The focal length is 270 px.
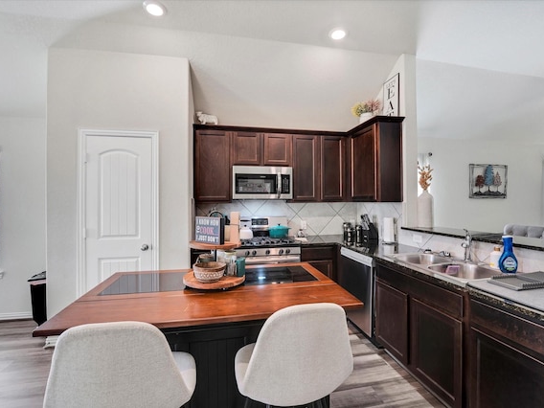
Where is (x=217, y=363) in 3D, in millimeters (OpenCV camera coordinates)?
(-292, 859, 1449)

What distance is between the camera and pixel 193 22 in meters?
2.50

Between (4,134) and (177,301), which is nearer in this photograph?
(177,301)

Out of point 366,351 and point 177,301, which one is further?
point 366,351

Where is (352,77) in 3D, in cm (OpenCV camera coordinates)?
(97, -152, 321)

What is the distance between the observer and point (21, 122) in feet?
10.7

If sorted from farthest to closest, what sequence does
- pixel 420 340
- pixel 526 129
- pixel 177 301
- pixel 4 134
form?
pixel 526 129, pixel 4 134, pixel 420 340, pixel 177 301

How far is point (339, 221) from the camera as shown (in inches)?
158

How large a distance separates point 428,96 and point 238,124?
2578 millimetres

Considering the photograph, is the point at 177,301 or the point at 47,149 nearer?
the point at 177,301

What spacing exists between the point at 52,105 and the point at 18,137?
3.79ft

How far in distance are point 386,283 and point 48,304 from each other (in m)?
3.21

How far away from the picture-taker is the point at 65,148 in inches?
104

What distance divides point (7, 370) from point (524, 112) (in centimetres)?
694

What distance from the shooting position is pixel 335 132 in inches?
143

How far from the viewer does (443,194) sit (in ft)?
15.0

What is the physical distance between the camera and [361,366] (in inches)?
90.8

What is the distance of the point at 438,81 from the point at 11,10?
4.38 metres

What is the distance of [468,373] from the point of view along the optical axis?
1602 millimetres

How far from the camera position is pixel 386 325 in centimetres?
239

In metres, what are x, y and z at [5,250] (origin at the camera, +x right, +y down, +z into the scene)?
(-3.24, 0.56, 3.26)

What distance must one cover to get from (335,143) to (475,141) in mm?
2912

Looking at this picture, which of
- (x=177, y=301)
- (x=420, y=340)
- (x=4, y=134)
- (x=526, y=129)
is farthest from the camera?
(x=526, y=129)
